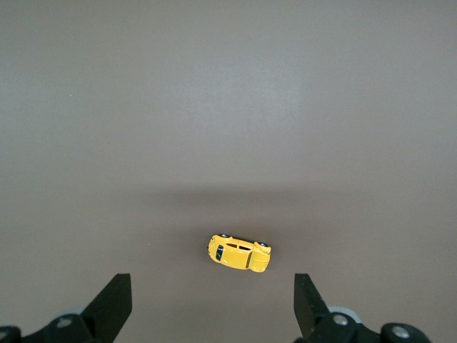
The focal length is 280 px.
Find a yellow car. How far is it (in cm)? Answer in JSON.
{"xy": [235, 253], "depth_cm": 44.7}
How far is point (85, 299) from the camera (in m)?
0.50
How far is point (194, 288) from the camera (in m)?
0.49
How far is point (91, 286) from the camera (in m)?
0.50
